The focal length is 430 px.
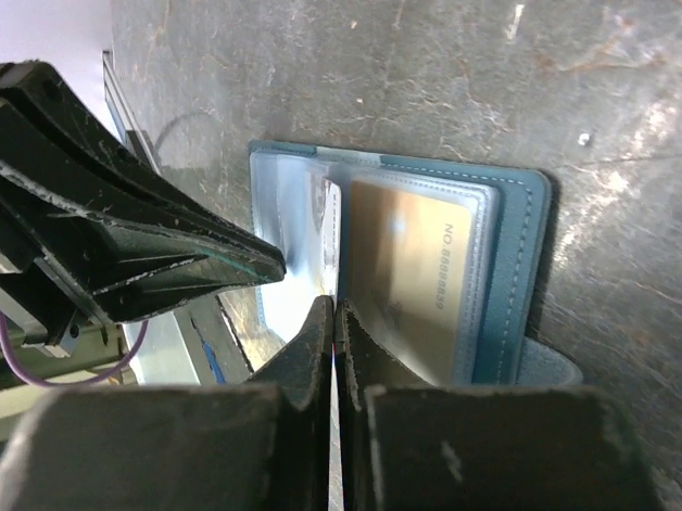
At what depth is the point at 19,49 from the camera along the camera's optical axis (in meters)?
0.574

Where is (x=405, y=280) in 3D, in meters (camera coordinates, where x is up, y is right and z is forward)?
(-0.008, 0.020, 0.135)

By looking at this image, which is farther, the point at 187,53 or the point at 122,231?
the point at 187,53

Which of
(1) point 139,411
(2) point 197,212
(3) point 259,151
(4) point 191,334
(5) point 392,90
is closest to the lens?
(1) point 139,411

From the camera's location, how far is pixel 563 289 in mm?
100

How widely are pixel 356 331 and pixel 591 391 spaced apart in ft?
0.254

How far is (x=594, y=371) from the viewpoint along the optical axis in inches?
3.79

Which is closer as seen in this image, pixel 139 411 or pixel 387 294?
pixel 139 411

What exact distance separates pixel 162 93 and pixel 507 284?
369 millimetres

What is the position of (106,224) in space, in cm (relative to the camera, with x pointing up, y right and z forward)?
(1.1, -8.6, 15.4)

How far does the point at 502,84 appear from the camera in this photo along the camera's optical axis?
0.105m

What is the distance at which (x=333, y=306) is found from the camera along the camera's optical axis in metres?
0.142

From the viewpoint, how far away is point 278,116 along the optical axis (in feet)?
0.667

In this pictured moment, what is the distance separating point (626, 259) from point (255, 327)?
219 mm

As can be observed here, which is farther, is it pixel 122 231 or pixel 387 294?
pixel 122 231

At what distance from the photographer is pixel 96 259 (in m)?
0.177

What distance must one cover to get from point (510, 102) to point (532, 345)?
6.1 centimetres

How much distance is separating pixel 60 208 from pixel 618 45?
17.3 centimetres

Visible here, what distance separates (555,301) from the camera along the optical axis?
10.1cm

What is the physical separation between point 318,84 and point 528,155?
99 mm

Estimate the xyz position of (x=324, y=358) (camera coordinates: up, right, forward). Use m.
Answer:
(-0.022, -0.004, 0.093)

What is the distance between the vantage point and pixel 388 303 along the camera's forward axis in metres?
0.145

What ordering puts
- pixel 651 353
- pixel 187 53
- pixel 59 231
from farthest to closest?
pixel 187 53 → pixel 59 231 → pixel 651 353
